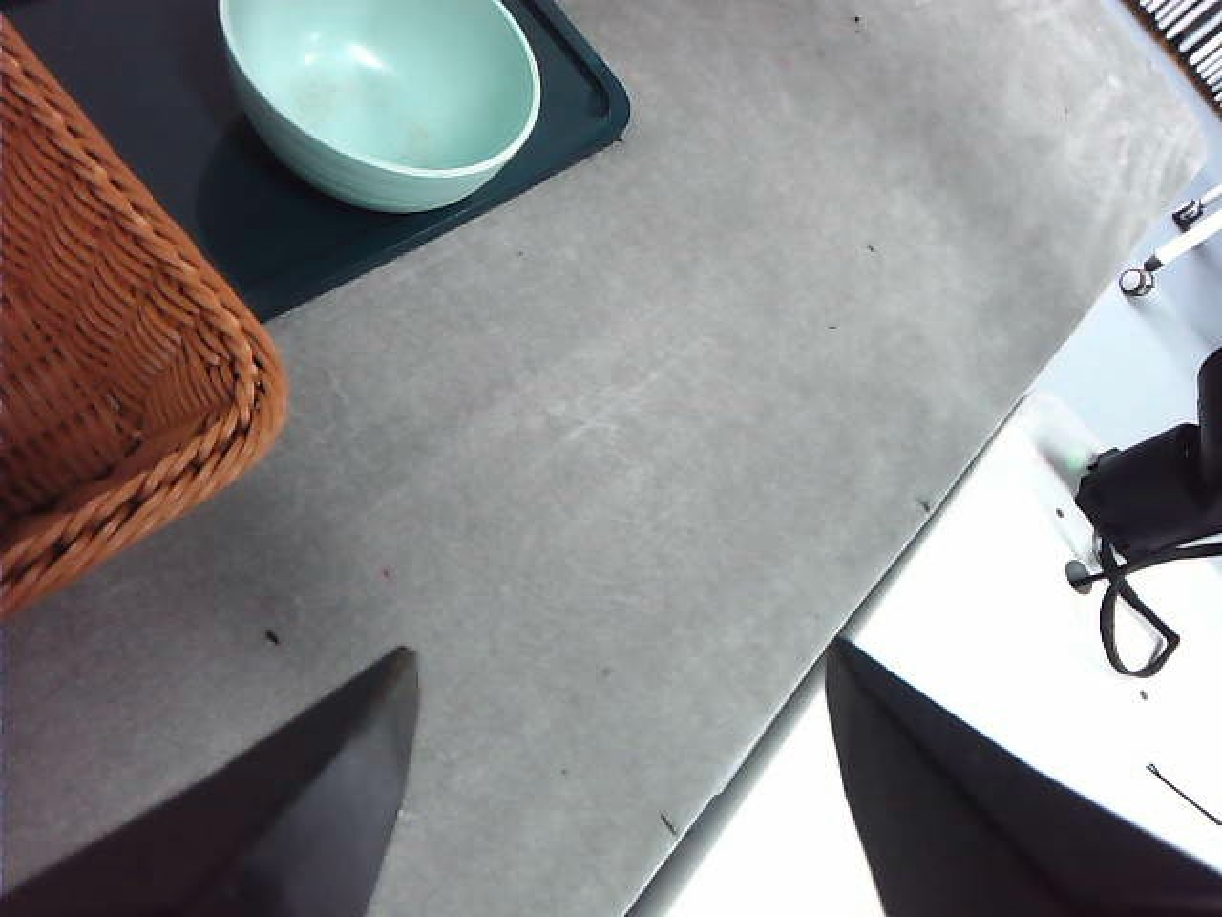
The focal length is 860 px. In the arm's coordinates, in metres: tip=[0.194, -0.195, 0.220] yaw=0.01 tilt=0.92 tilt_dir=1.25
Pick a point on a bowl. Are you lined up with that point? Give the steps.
Bowl: pixel (382, 94)
Where the gripper would land, going straight down: (389, 821)
Offset right in the picture ≈ -0.046 m
Offset up in the picture ≈ 0.298 m
Picture right, in the arm's axes = (cos(yaw), sin(yaw)) = (cos(0.01), sin(0.01)) = (1.000, 0.010)
Picture up, in the arm's axes = (-sin(yaw), cos(yaw)) = (-0.010, 1.000)
Move = offset right · picture right + offset up · picture up = -0.046 · (1.000, 0.010) + 0.298 · (-0.010, 1.000) = (-0.049, 0.298) m
Target = tip + move = (0.194, -0.195) + (-0.049, 0.298) = (0.145, 0.103) m
Distance to move = √((-0.049)² + 0.298²) = 0.302 m
Lined up (within 0.02 m)? 0.302 ≥ 0.02, so no
